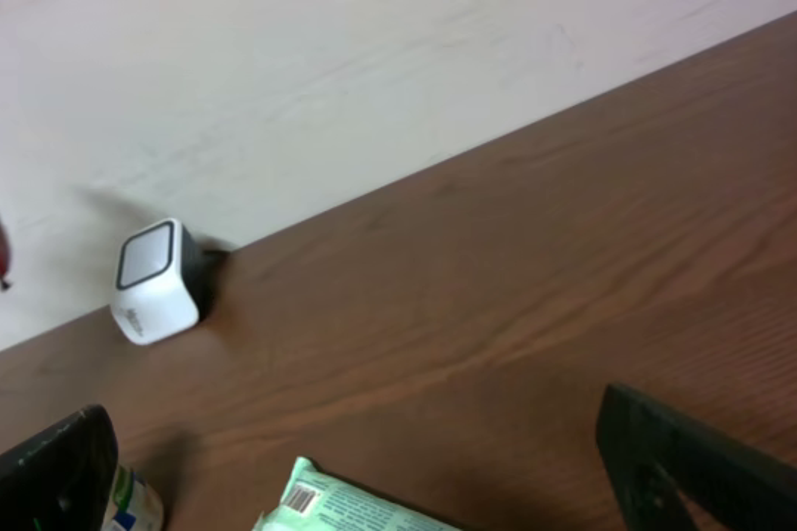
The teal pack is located 7.1 in from the end effector's fingertips.
